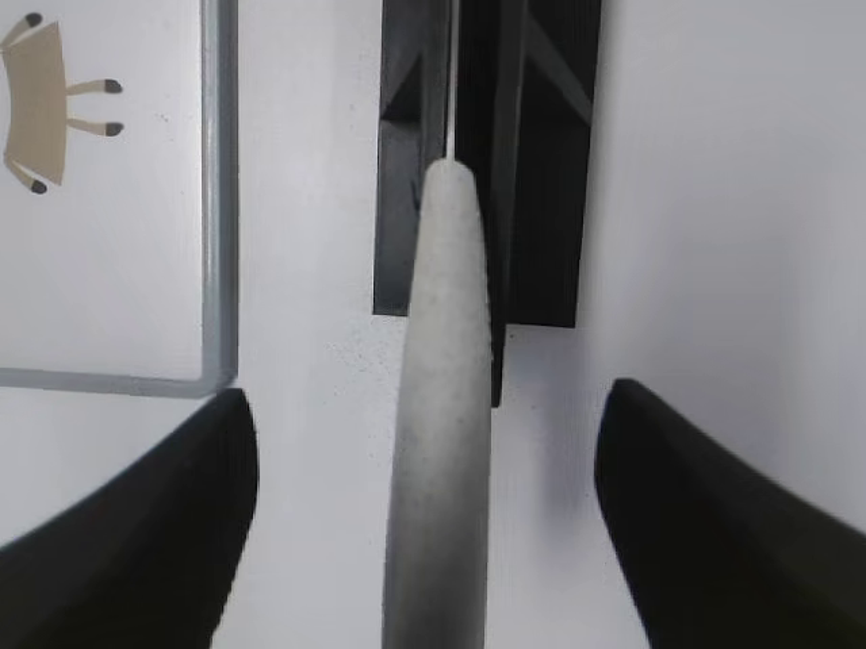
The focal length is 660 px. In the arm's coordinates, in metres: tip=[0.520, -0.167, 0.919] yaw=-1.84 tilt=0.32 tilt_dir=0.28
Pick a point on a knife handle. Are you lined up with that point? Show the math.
Knife handle: pixel (441, 406)
Spot straight below the gripper: (429, 439)
Error right in the image ≈ 0.003 m
Error up in the image ≈ 0.008 m
Image right, in the arm's axes = (cos(yaw), sin(yaw)) = (cos(-1.84), sin(-1.84)) = (-0.266, -0.964)
Image up, in the arm's axes = (-sin(yaw), cos(yaw)) = (0.964, -0.266)
Move = error right × image right + error up × image up = 0.003 × (-0.266, -0.964) + 0.008 × (0.964, -0.266) = (0.007, -0.005) m
Goal = tip + move = (0.520, -0.167) + (0.007, -0.005) = (0.527, -0.172) m
Distance to move = √(0.007² + (-0.005)²) = 0.009 m
Lined up (within 0.02 m)? 0.009 < 0.02, so yes
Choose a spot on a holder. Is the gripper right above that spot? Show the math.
Holder: pixel (540, 162)
Spot straight below the gripper: (429, 439)
Error right in the image ≈ 0.021 m
Error up in the image ≈ 0.056 m
Image right, in the arm's axes = (cos(yaw), sin(yaw)) = (cos(-1.84), sin(-1.84)) = (-0.266, -0.964)
Image up, in the arm's axes = (-sin(yaw), cos(yaw)) = (0.964, -0.266)
Move = error right × image right + error up × image up = 0.021 × (-0.266, -0.964) + 0.056 × (0.964, -0.266) = (0.048, -0.035) m
Goal = tip + move = (0.520, -0.167) + (0.048, -0.035) = (0.568, -0.202) m
Distance to move = √(0.048² + (-0.035)²) = 0.059 m
Lined up (within 0.02 m)? 0.059 ≥ 0.02, so no
